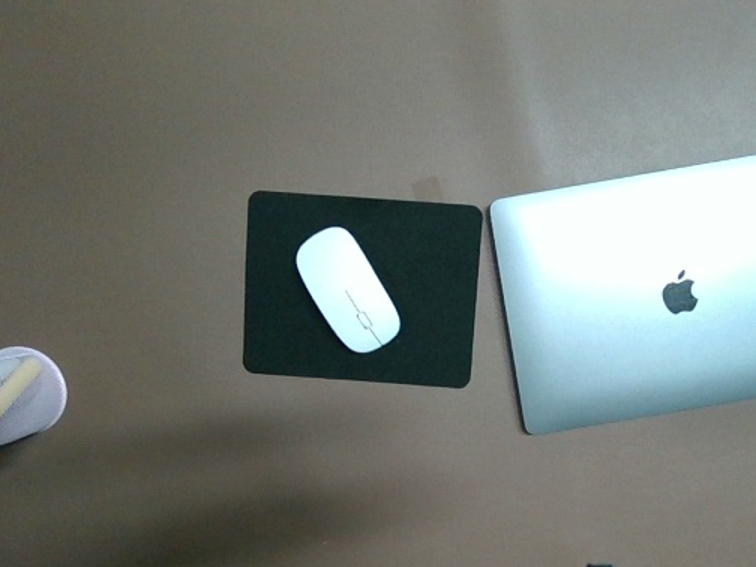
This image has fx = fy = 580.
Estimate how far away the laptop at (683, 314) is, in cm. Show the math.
Physical size ≈ 20.7 cm
Opposite edges: (659, 173), (699, 405)
Size in pixels = √((699 − 659)² + (405 − 173)²) = 235 px
Depth = focal length × physical size ÷ size in pixels = 580 × 20.7 ÷ 235 = 51.1 cm
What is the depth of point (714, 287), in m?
0.51
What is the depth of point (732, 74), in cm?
49.5
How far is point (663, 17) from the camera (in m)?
0.49
